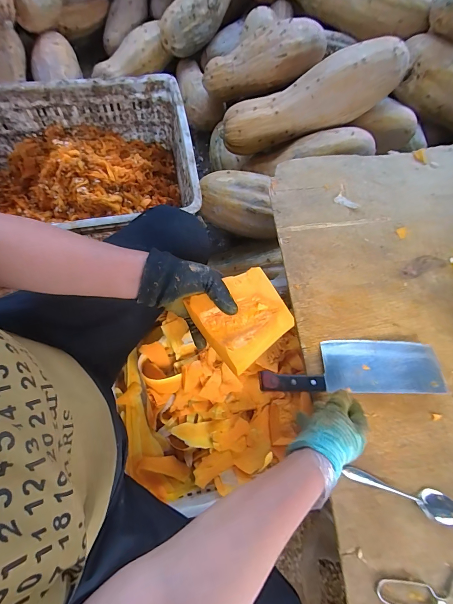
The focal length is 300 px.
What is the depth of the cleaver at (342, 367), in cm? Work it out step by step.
Edges: (259, 374), (442, 374)
Physical size ≈ 29.2 cm
Apparent size = 442 - 259 = 183 px
Depth = focal length × physical size / apparent size = 300 × 29.2 / 183 = 47.9 cm
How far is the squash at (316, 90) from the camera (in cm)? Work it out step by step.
Edges: (225, 146), (409, 52)
Physical size ≈ 47.2 cm
Apparent size = √((409 - 225)² + (146 - 52)²) = 207 px
Depth = focal length × physical size / apparent size = 300 × 47.2 / 207 = 68.4 cm
